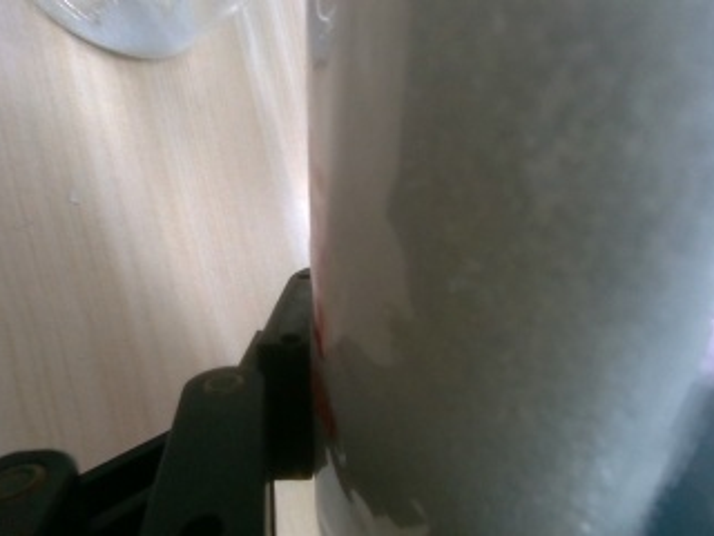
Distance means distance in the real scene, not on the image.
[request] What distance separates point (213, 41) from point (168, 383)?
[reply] 148 mm
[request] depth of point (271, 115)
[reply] 237 mm
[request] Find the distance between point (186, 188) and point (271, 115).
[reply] 69 mm
